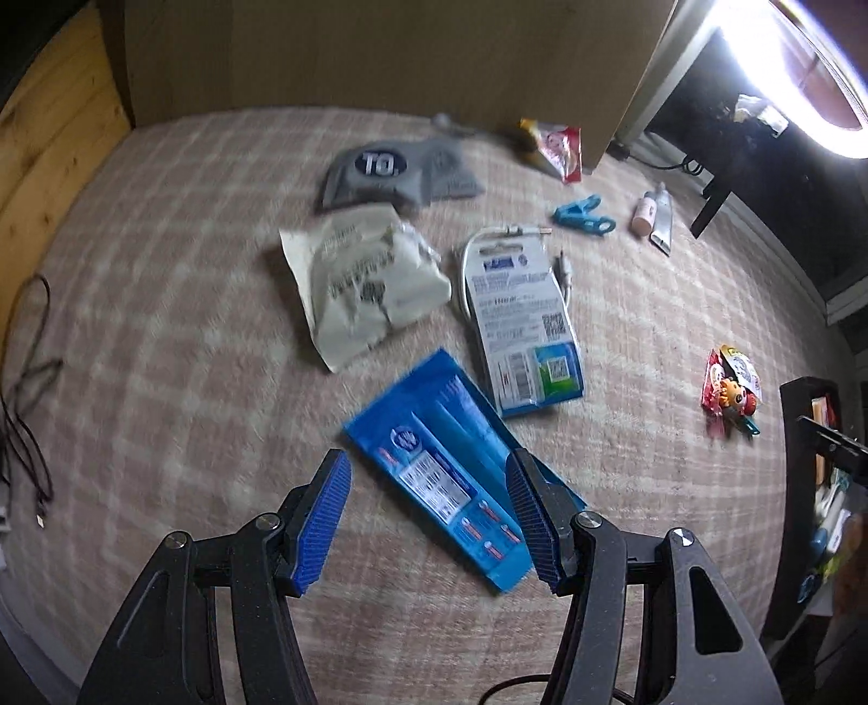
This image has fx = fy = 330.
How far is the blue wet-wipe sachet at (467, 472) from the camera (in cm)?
15.8
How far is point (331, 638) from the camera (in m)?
0.121
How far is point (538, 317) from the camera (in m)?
0.173
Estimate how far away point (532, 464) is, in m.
0.100
